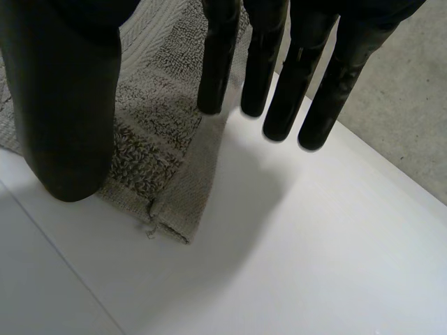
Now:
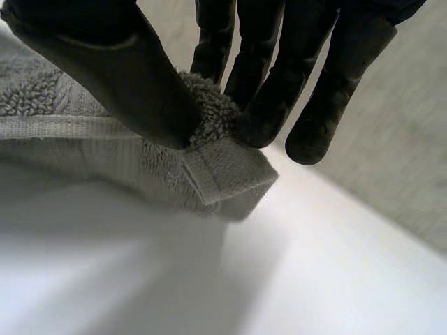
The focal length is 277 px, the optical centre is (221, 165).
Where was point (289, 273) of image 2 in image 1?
[295, 188]
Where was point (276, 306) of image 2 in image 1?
[281, 212]
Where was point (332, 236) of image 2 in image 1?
[337, 165]
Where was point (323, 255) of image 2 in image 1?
[327, 178]
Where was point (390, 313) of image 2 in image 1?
[385, 235]
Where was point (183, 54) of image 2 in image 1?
out of view
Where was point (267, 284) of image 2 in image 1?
[274, 193]
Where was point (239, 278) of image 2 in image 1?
[247, 183]
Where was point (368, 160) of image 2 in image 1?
[379, 100]
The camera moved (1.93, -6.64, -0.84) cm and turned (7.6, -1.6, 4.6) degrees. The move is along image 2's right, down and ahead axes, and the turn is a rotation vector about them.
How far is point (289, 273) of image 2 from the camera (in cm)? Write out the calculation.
Match in image 1: (295, 188)
Lens distortion: small
Without the rotation = (295, 188) rotated by (-7.6, 1.6, -4.6) degrees = (308, 219)
Disparity in y = 219 - 273 = -54 px
Pixels from centre = 219 - 165 = 54 px
Depth = (focal length * move down - pixels from centre * move ahead) / disparity = (277 * (-6.64) - 54 * (-0.84)) / (-54) = (-1839.28 - (-45.36)) / (-54) = -1793.92 / (-54) = 33.2 cm
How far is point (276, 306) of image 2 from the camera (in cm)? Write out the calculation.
Match in image 1: (281, 212)
Lens distortion: small
Without the rotation = (281, 212) rotated by (-7.6, 1.6, -4.6) degrees = (296, 246)
Disparity in y = 246 - 306 = -60 px
Pixels from centre = 246 - 165 = 81 px
Depth = (focal length * move down - pixels from centre * move ahead) / disparity = (277 * (-6.64) - 81 * (-0.84)) / (-60) = (-1839.28 - (-68.04)) / (-60) = -1771.24 / (-60) = 29.5 cm
